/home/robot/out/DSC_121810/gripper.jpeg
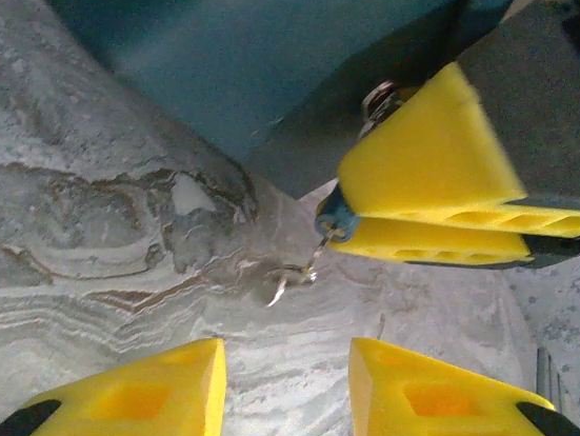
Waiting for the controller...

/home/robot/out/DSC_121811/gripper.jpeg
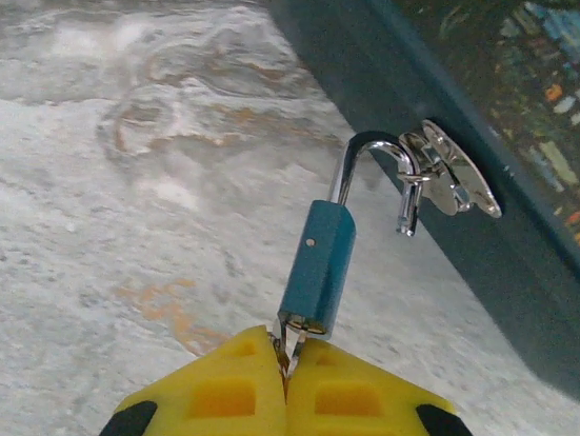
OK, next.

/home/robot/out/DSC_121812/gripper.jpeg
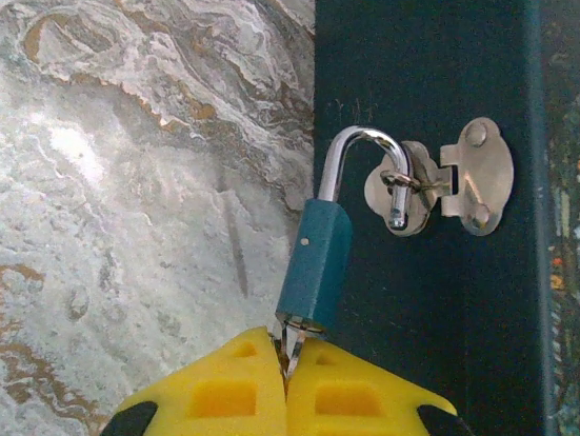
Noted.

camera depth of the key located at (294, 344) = 85 millimetres
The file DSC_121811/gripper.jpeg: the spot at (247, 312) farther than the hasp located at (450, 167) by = 58 millimetres
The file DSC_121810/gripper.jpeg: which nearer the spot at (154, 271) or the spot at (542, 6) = the spot at (542, 6)
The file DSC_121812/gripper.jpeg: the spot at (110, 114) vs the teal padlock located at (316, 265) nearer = the teal padlock located at (316, 265)
